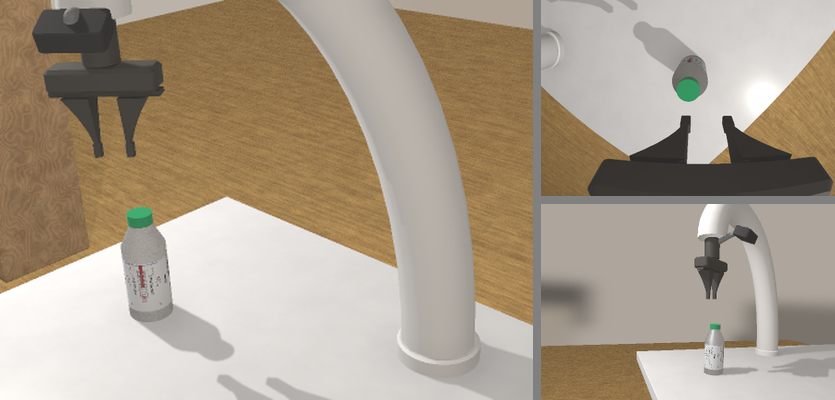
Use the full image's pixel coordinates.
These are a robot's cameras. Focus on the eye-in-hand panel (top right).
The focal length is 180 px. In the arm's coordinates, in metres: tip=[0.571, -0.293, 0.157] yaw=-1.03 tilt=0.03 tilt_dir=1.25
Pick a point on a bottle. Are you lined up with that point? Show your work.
Bottle: pixel (689, 83)
Where the gripper would land: (704, 86)
Offset right in the picture ≈ -0.020 m
Offset up in the picture ≈ 0.014 m
Picture right, in the arm's axes = (cos(yaw), sin(yaw)) = (cos(-1.03), sin(-1.03)) = (0.515, -0.857)
Picture up, in the arm's axes = (-sin(yaw), cos(yaw)) = (0.857, 0.515)
Move = offset right · picture right + offset up · picture up = -0.020 · (0.515, -0.857) + 0.014 · (0.857, 0.515) = (0.002, 0.024) m
Goal = tip + move = (0.571, -0.293) + (0.002, 0.024) = (0.573, -0.269) m
Distance to move = √(0.002² + 0.024²) = 0.024 m
Lined up (within 0.02 m)? 0.024 ≥ 0.02, so no
